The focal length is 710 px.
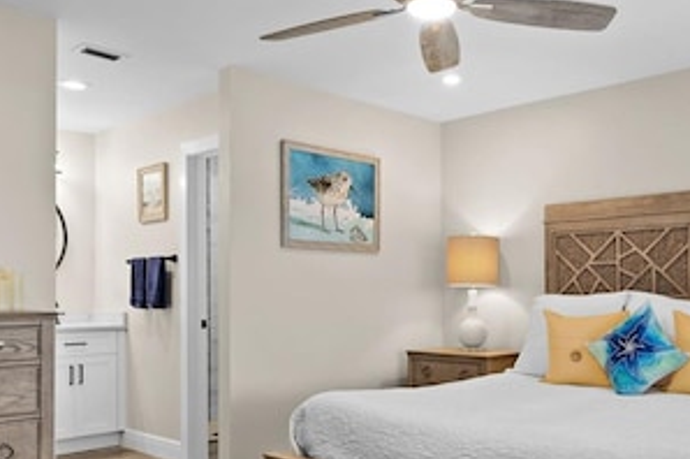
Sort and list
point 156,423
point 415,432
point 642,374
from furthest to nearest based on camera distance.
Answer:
point 156,423 → point 642,374 → point 415,432

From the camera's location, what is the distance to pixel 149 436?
5.53 meters

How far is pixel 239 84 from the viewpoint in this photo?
15.0ft

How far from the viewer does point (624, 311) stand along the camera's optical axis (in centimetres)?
367

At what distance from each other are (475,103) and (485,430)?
3.21 m

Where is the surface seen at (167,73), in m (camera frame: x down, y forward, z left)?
(-0.93, 4.73, 1.05)

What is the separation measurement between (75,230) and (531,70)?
12.9 ft

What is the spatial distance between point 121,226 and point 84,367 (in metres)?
1.17

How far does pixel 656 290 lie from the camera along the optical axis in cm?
420

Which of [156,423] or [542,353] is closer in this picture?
[542,353]

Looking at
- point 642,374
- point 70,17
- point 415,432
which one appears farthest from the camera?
point 70,17

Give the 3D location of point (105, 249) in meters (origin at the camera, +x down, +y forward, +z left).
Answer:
(0.20, 6.23, 1.94)

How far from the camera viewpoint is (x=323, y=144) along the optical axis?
16.3 feet

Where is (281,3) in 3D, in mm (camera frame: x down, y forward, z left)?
(-1036, 3582, 272)

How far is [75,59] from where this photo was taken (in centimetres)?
453

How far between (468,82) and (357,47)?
94 centimetres

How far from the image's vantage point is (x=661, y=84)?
4.38 m

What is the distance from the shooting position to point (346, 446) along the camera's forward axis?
9.49 feet

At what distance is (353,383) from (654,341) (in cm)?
229

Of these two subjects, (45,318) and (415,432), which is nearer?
(415,432)

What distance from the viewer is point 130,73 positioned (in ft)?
15.7

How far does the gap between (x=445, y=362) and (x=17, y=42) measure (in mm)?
3035

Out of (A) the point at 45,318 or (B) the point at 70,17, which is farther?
(B) the point at 70,17
